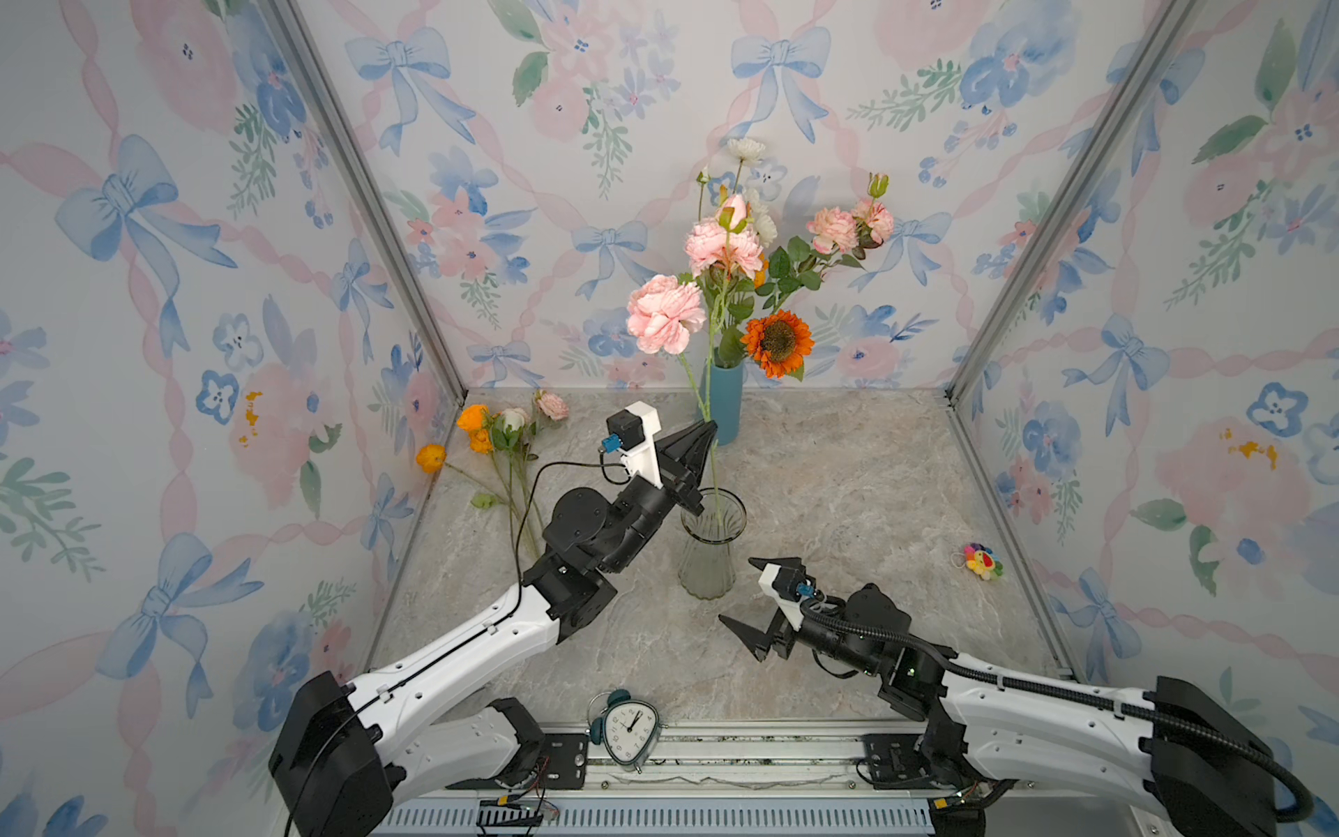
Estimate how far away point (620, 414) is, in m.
0.535
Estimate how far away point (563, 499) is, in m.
0.515
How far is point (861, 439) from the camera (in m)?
1.153
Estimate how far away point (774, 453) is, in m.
1.123
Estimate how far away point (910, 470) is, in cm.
109.7
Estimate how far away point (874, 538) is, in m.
0.993
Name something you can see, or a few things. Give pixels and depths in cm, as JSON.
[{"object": "orange ranunculus flower bunch", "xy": [473, 419], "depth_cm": 111.6}, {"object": "black corrugated cable hose", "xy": [927, 648], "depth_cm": 62.5}, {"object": "teal alarm clock", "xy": [628, 727], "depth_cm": 75.3}]
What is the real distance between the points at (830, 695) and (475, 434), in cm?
84.7
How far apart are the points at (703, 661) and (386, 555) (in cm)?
62.5
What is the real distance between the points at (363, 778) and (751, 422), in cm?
93.0
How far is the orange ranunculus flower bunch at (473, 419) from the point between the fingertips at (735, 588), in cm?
69.1
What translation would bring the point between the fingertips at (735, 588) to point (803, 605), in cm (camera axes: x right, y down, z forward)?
8.1, 0.4, -6.4
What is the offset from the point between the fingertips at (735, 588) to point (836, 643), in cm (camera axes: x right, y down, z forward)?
11.8, 4.6, -8.7
